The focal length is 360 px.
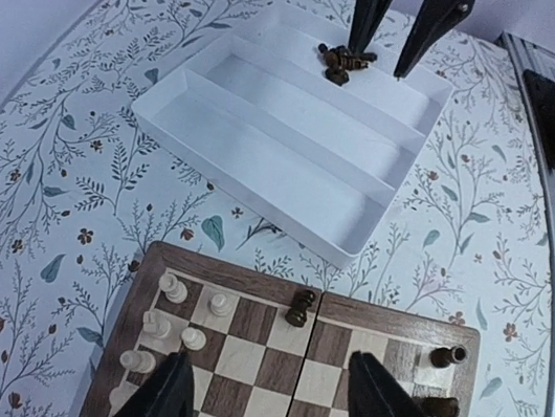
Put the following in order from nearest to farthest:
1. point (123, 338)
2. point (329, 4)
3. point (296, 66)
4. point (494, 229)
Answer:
point (123, 338) < point (494, 229) < point (296, 66) < point (329, 4)

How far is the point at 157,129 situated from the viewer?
323 millimetres

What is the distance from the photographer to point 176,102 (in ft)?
1.244

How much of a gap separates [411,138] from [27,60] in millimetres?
544

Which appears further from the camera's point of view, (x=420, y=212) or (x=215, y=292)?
(x=420, y=212)

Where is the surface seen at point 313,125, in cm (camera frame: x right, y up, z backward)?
(3.9, 8.9, -37.4)

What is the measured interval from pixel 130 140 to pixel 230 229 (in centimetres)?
15.2

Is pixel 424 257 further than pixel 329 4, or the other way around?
pixel 329 4

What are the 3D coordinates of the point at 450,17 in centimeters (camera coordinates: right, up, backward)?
(10.5, 11.2, -17.5)

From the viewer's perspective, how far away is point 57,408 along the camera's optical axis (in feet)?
0.751

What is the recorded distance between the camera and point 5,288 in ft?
0.885

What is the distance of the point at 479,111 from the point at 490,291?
24.1cm

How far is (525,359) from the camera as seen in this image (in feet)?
0.874

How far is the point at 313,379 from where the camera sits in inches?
9.33

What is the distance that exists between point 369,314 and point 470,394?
11.2 cm

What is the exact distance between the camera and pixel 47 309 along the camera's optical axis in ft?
0.876

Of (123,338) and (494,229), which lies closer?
(123,338)

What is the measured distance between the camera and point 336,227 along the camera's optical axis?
32.0 cm

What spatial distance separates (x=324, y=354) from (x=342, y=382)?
1.02 inches

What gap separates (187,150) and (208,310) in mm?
144

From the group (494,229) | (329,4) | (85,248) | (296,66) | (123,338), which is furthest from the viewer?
(329,4)

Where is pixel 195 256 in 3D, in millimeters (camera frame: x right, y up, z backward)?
(-65, -38, -277)

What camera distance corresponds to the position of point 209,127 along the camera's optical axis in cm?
36.5
